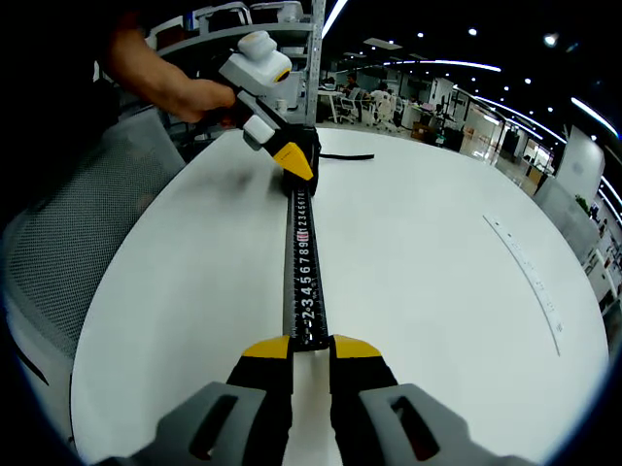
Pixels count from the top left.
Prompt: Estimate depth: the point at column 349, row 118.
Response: 157.5 inches

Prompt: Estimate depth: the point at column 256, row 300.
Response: 6.2 inches

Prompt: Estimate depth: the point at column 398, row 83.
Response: 166.7 inches

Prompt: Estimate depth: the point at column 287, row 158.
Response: 8.5 inches

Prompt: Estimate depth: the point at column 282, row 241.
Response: 8.2 inches

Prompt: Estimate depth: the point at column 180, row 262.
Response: 6.9 inches

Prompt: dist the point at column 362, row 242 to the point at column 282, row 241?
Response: 3.3 inches

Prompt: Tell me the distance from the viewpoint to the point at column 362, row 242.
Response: 8.4 inches

